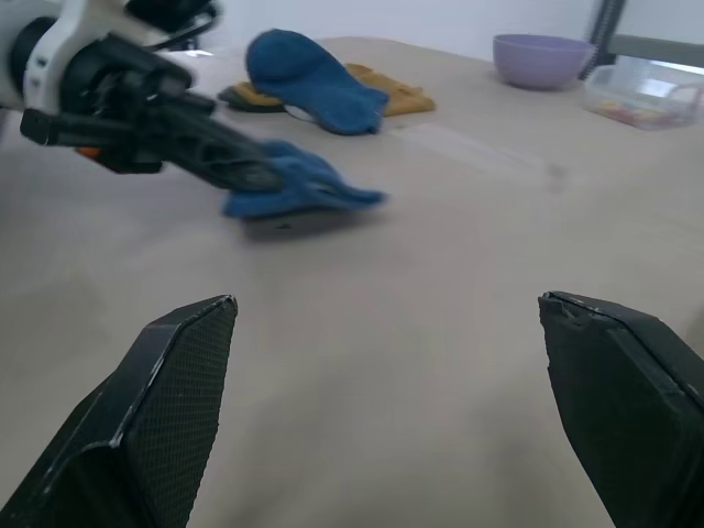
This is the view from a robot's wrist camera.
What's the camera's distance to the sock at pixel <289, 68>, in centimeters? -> Approximately 41.7 cm
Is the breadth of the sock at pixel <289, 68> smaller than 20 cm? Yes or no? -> Yes
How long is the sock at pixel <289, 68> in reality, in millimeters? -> Approximately 144 mm
